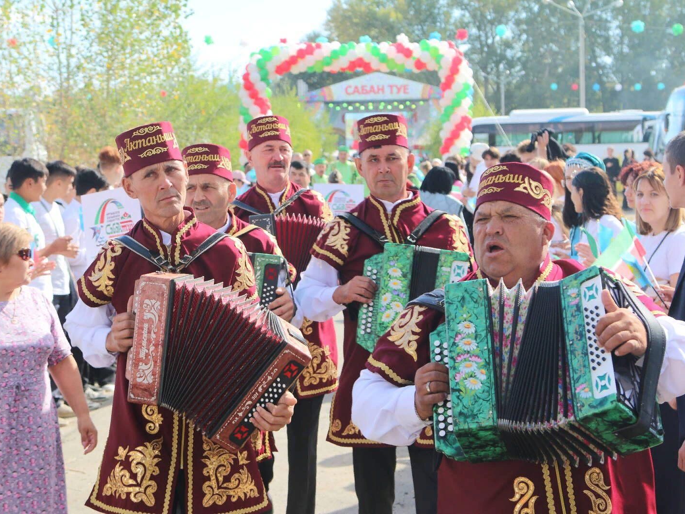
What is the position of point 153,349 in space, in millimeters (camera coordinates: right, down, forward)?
(-727, 355, 3177)

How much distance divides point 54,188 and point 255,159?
285 centimetres

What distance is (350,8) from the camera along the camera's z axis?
66561 millimetres

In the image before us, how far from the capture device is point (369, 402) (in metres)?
2.74

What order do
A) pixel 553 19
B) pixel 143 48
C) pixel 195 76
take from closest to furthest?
1. pixel 143 48
2. pixel 195 76
3. pixel 553 19

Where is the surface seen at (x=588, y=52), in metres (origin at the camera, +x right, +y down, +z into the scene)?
(19.42, -16.13, 64.67)

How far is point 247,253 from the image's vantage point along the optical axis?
391 cm

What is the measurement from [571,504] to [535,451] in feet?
0.90

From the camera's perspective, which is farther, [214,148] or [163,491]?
[214,148]

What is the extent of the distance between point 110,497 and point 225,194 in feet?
6.40

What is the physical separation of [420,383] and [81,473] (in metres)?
4.34

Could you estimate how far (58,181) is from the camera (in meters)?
7.82

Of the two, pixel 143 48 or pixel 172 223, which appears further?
pixel 143 48

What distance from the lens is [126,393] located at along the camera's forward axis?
339 centimetres

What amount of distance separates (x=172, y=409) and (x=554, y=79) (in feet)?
217

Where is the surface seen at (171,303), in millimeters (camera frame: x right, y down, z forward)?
(-652, 178, 3158)

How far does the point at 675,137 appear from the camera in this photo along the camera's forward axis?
3992 mm

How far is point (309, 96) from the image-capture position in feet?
176

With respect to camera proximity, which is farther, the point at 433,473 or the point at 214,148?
the point at 214,148

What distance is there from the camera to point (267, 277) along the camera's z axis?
408 cm

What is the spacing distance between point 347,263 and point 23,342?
67.4 inches

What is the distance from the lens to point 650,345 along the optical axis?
2.32 meters

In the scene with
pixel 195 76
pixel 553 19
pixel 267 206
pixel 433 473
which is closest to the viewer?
pixel 433 473
